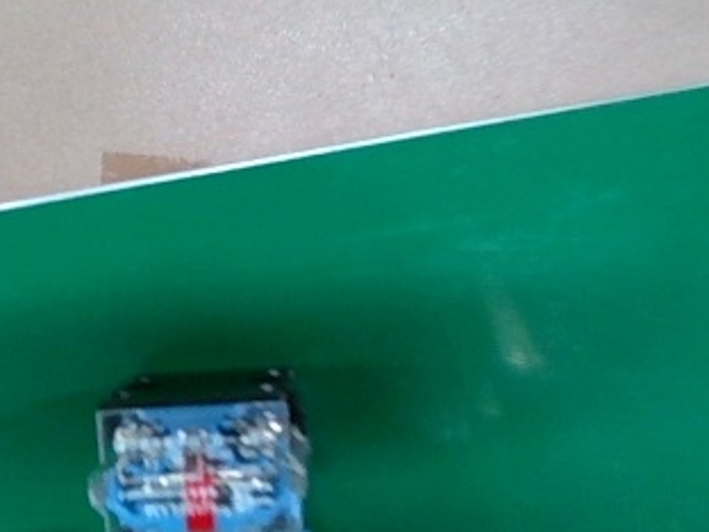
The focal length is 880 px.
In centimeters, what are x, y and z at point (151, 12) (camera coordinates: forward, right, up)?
(23.4, -5.5, 6.8)

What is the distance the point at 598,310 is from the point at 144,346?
8.7 cm

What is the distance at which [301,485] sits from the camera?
0.15 meters

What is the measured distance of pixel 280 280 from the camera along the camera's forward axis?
16.8 cm

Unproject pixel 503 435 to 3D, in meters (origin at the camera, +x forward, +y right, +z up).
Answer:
(0.172, 0.029, -0.033)

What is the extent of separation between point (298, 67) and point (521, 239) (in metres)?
0.10

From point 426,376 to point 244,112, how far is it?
10.1 centimetres

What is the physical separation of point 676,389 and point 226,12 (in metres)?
0.15

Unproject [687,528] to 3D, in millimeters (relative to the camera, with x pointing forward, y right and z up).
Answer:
(174, 65, -51)

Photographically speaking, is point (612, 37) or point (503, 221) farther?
point (612, 37)

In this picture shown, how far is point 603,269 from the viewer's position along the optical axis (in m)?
0.17

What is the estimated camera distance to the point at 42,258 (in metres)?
0.17

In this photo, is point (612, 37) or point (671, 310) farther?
point (612, 37)

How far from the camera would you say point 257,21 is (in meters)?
0.23

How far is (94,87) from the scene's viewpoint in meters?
0.23

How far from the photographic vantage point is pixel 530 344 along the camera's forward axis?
0.558 feet

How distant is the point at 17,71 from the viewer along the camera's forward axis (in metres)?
0.23

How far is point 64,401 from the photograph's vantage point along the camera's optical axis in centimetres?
16.9

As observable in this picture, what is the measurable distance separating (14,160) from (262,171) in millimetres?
104

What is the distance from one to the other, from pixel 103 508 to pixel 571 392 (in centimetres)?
8.9
